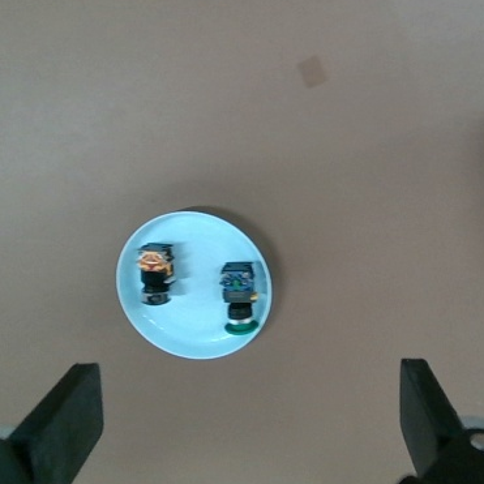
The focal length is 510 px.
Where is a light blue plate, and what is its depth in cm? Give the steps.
Location: (184, 326)
Edges: (118, 285), (270, 285)
Apparent size = 270 − 118 = 152 px
Physical size ≈ 18.1 cm
Depth = focal length × physical size / apparent size = 510 × 18.1 / 152 = 60.7 cm
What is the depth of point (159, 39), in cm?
54.8
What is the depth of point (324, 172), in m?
0.558
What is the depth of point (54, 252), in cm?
61.7
